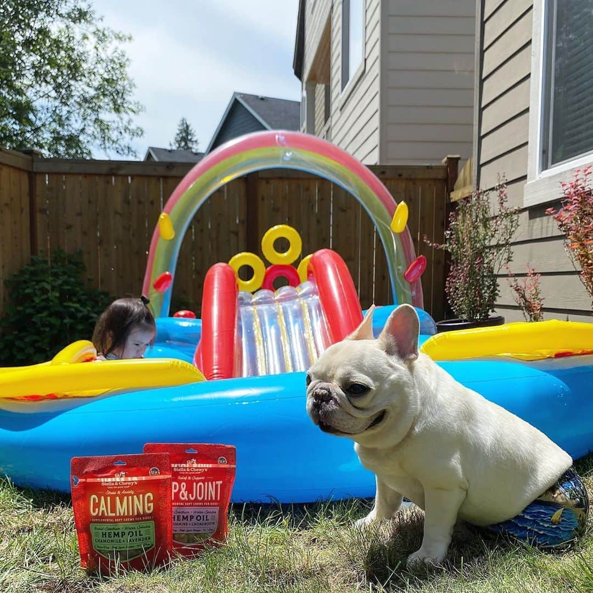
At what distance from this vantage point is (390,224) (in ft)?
15.1

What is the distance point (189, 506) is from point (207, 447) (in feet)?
0.66

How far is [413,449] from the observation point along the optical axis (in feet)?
5.20

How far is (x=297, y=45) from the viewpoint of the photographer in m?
16.5

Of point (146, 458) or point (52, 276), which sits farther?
point (52, 276)

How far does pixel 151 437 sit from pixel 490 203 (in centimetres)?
408

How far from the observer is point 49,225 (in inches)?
263

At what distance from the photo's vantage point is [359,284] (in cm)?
727

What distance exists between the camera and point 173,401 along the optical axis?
2199 mm

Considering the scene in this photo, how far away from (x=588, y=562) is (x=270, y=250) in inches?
137

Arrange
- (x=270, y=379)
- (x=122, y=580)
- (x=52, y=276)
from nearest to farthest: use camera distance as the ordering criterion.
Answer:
(x=122, y=580)
(x=270, y=379)
(x=52, y=276)

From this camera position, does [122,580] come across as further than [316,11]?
No

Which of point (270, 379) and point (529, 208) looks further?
point (529, 208)

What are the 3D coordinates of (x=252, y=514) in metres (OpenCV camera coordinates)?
(-0.18, 0.87, 2.20)

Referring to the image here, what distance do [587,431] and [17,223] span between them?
599 cm

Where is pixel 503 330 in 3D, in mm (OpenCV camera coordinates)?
(922, 153, 2467)

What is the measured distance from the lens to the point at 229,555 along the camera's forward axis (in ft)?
5.81

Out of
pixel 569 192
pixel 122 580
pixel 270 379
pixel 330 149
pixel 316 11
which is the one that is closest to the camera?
pixel 122 580

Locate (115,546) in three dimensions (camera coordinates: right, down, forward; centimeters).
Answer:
(-57, 79, 176)

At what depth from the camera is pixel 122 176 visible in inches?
263

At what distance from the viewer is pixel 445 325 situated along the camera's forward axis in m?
4.79

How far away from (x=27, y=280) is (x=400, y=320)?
5608 mm

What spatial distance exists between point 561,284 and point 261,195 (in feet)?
13.3
